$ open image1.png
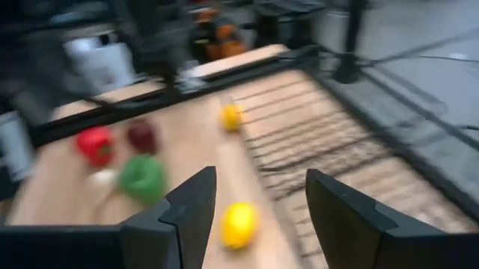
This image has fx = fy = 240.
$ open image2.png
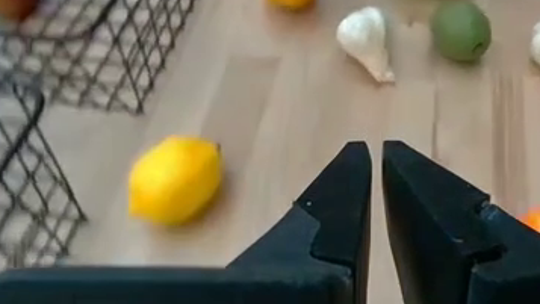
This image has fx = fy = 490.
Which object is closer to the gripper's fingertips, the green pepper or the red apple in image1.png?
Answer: The green pepper.
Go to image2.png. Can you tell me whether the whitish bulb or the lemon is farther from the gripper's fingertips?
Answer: The whitish bulb.
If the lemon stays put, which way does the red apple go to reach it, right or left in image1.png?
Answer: Right.
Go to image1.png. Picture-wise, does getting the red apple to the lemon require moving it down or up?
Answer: Down.
